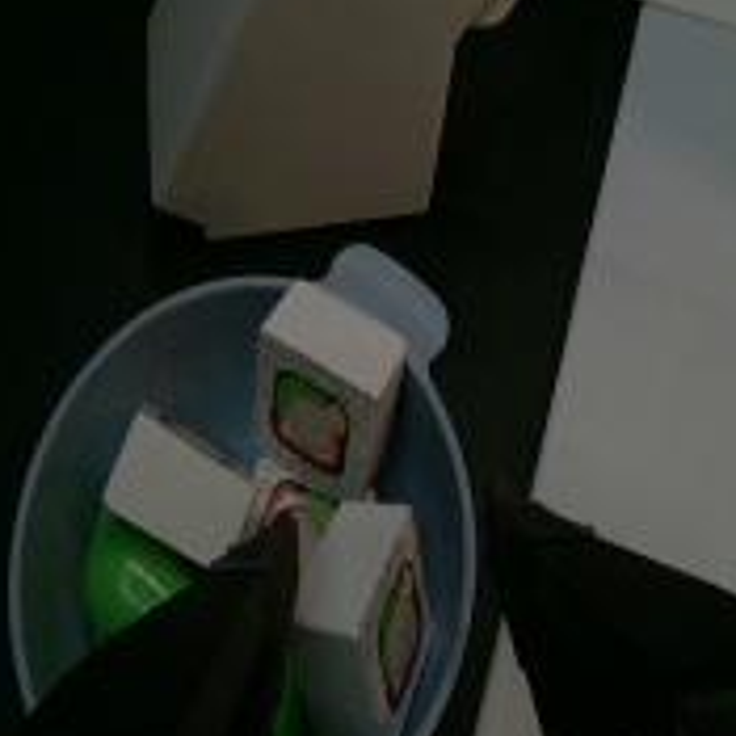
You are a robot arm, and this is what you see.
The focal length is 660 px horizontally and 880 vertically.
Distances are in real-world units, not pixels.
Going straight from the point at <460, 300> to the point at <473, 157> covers 5 centimeters.
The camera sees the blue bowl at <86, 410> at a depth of 19 centimeters.
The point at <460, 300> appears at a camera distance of 25 centimeters.
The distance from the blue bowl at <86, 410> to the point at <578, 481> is 16 centimeters.
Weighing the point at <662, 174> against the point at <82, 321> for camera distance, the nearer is the point at <82, 321>.
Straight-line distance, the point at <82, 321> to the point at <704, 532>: 23 centimeters.
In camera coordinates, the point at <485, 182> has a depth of 27 centimeters.
